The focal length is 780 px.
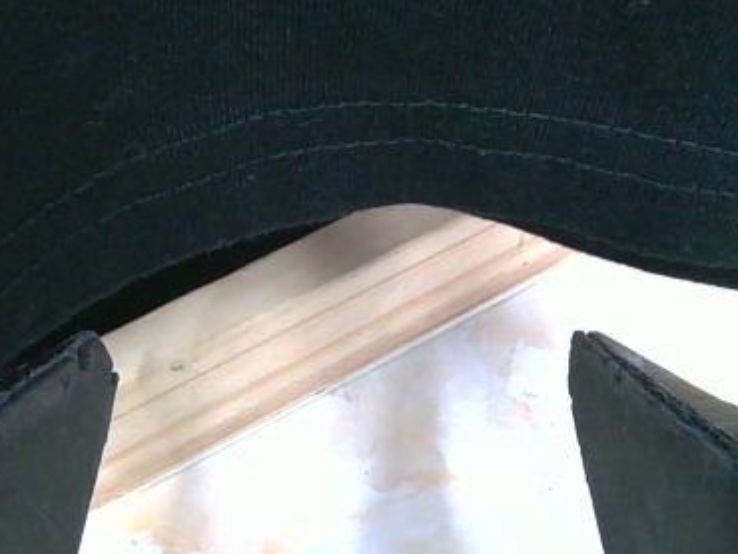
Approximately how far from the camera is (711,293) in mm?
238

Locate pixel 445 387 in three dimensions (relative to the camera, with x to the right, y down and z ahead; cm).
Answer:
(2.2, 3.2, 23.0)

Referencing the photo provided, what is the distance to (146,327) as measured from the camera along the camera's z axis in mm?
182

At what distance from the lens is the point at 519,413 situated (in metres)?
0.223

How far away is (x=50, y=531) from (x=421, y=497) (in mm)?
116

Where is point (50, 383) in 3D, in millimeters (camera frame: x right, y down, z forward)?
(-49, 16, 118)

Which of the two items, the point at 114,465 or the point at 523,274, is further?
the point at 523,274

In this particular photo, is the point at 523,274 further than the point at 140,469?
Yes

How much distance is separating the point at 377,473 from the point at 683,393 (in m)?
0.120

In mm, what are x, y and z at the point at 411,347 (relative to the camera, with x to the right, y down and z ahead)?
(13, 21, 237)

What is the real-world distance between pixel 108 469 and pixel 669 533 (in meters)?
0.148

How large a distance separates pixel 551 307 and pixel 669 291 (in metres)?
0.036

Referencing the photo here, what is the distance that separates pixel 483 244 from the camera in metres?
0.218

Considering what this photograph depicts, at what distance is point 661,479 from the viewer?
107mm

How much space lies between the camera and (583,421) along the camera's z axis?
0.142 meters

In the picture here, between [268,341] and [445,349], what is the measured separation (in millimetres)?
63

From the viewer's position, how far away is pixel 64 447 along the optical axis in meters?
0.124

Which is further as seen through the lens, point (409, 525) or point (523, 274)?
point (523, 274)

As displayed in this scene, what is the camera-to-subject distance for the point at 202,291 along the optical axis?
0.606 feet

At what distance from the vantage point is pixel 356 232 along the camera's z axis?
19.2 centimetres
